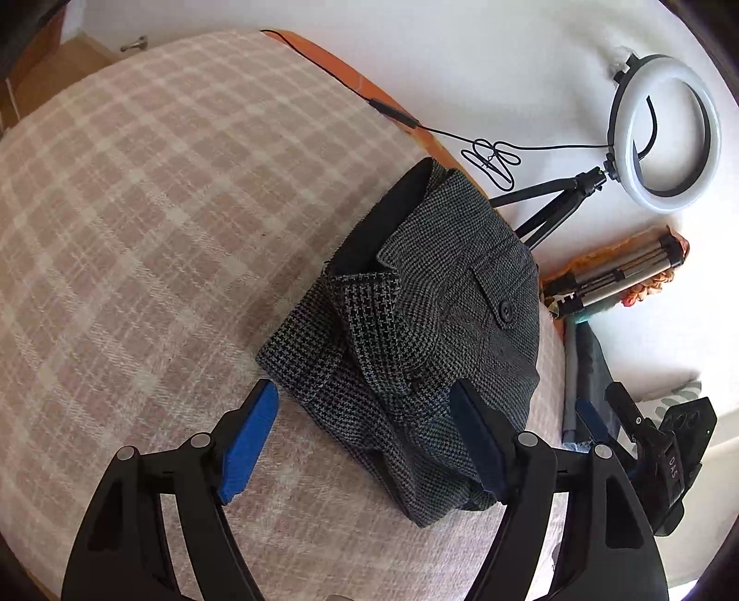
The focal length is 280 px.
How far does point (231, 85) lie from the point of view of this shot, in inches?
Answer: Approximately 7.1in
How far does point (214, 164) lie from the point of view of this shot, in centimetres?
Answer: Approximately 15.3cm
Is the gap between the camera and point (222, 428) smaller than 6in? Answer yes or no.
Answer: Yes
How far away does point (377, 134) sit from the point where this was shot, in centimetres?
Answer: Approximately 27.2cm
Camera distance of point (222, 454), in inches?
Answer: Approximately 2.6in
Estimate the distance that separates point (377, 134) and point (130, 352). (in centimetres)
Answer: Approximately 29.9cm
